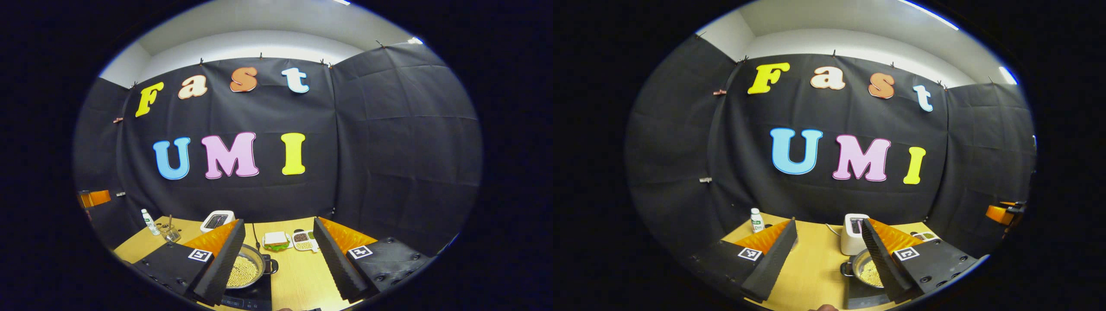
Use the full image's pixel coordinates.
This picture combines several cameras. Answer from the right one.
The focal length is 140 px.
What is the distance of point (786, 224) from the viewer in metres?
0.125

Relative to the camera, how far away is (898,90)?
790 mm

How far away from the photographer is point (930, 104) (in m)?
0.774

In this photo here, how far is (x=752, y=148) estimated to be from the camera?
0.807 metres

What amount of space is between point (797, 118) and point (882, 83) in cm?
64.9

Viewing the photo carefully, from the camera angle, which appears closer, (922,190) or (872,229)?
(872,229)

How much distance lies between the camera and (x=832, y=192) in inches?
32.69

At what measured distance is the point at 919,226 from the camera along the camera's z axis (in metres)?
0.668

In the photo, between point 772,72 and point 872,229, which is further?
point 772,72

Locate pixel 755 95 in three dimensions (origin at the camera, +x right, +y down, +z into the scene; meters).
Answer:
(-0.519, -0.511, 0.788)

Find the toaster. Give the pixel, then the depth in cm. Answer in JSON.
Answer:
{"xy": [854, 233], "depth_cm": 46.2}

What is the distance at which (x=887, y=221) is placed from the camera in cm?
82.9

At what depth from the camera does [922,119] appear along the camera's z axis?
0.794m

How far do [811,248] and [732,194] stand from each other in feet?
2.311

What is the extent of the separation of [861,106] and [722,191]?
1189 mm

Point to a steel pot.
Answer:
(867, 270)

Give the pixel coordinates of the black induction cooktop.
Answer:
[860, 296]

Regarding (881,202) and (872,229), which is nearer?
(872,229)

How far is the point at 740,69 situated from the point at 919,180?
177.5 cm

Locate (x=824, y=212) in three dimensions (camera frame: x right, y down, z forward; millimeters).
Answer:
(-25, 399, 833)
